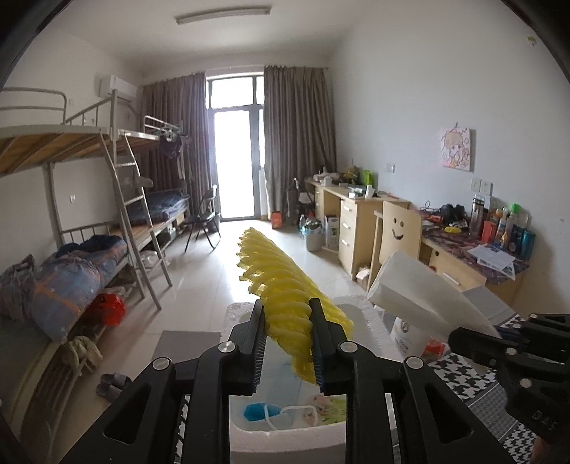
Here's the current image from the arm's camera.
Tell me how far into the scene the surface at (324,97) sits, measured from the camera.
~3.05 m

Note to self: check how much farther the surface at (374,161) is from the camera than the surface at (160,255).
~0.49 m

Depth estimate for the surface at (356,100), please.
~2.37 m

